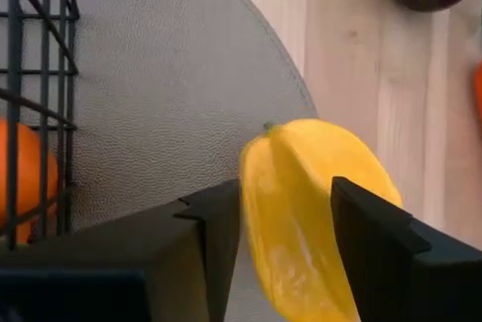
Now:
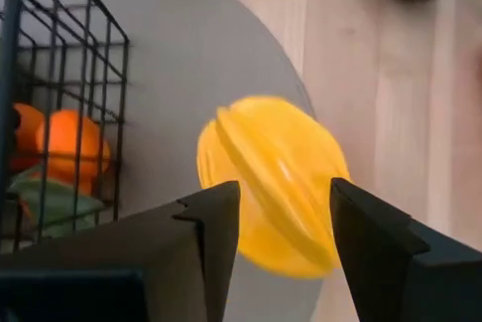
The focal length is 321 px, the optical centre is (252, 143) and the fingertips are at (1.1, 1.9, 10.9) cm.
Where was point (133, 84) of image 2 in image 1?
[84, 77]
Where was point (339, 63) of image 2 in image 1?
[342, 67]
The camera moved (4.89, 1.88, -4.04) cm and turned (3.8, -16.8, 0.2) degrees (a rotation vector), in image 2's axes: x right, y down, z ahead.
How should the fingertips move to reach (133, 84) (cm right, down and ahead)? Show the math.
In image 1: (84, 77)
Lens distortion: small
Corrected for the turn = (84, 77) rotated by (-3.8, 16.8, -0.2) degrees = (192, 105)
Disparity in x = 192 - 133 = 59 px
Pixels from centre = 192 - 252 = -60 px
Depth = (focal length * move right - pixels from centre * move ahead) / disparity = (321 * 4.89 - (-60) * (-4.04)) / 59 = (1569.69 - 242.4) / 59 = 1327.29 / 59 = 22.5 cm
Right of the camera = (x - centre x) * depth / focal length = (133 - 252) * 22.5 / 321 = -8.3 cm
Down from the camera = (y - centre y) * depth / focal length = (84 - 143) * 22.5 / 321 = -4.1 cm
Offset = (right, down, depth) - fingertips = (-8.3, -4.1, 22.5) - (1.1, 1.9, 10.9) = (-9.4, -6.0, 11.6) cm
Between the fingers? no
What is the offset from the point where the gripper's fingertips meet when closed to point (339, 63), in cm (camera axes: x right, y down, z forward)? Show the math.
In image 1: (342, 67)
Lens distortion: small
Corrected for the turn = (342, 67) rotated by (-3.8, 16.8, -0.2) degrees = (454, 80)
Disparity in x = 454 - 339 = 115 px
Pixels from centre = 454 - 252 = 202 px
Depth = (focal length * move right - pixels from centre * move ahead) / disparity = (321 * 4.89 - 202 * (-4.04)) / 115 = (1569.69 - (-816.08)) / 115 = 2385.77 / 115 = 20.7 cm
Right of the camera = (x - centre x) * depth / focal length = (339 - 252) * 20.7 / 321 = 5.6 cm
Down from the camera = (y - centre y) * depth / focal length = (63 - 143) * 20.7 / 321 = -5.2 cm
Offset = (right, down, depth) - fingertips = (5.6, -5.2, 20.7) - (1.1, 1.9, 10.9) = (4.5, -7.1, 9.8) cm
Between the fingers? no
